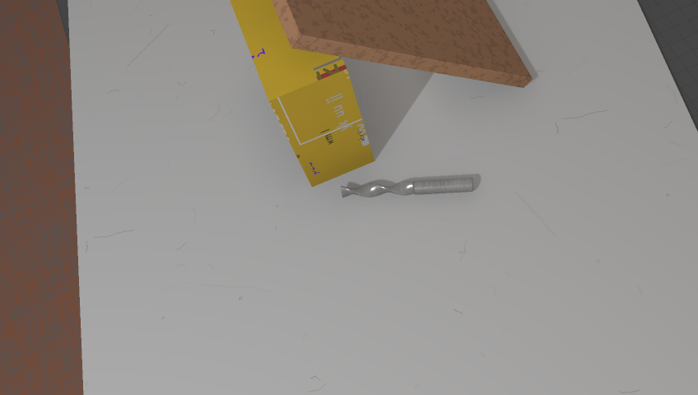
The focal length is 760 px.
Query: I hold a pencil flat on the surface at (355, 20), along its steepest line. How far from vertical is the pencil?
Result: 45°
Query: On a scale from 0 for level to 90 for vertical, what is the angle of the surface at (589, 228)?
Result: 0°
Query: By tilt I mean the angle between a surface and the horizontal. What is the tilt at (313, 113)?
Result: 90°
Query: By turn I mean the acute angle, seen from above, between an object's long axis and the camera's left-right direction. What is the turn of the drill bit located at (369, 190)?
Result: 1°
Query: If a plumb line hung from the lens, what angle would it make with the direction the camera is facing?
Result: 26°
